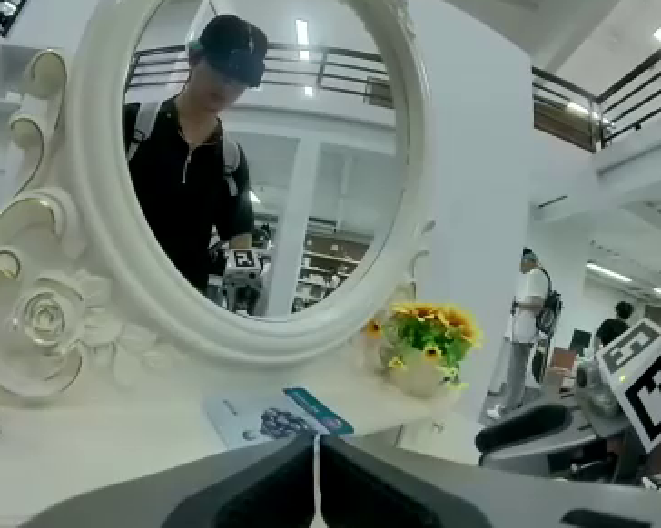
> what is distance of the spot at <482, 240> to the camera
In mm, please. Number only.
693
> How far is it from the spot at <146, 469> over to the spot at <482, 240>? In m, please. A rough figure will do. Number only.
0.80
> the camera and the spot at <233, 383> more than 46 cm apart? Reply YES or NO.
NO
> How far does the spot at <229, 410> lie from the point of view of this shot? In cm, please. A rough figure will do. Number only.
26
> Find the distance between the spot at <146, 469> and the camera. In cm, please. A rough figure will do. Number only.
15
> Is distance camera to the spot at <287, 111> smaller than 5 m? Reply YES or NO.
YES
